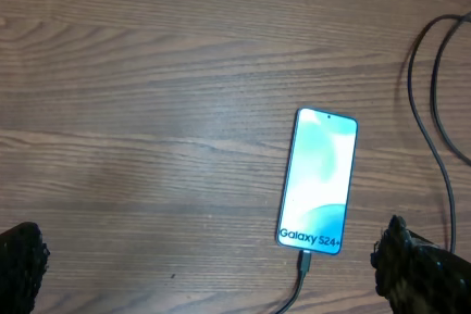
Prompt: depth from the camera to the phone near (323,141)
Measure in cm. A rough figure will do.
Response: The depth is 41 cm.

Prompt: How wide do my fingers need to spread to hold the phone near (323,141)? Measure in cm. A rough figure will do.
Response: Something like 7 cm.

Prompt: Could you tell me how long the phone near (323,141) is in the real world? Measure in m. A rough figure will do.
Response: Probably 0.16 m.

